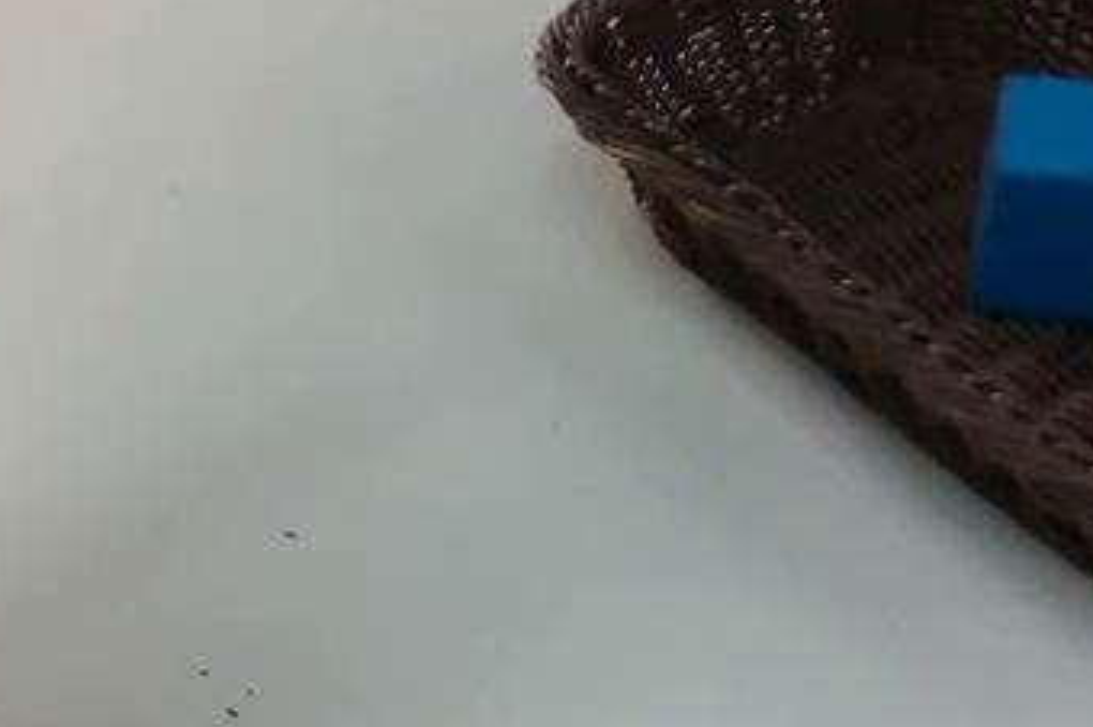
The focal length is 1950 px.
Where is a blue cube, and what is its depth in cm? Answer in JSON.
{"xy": [1084, 181], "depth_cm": 55.1}
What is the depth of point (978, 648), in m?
0.52
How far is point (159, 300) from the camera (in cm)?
65.0
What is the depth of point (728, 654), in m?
0.53
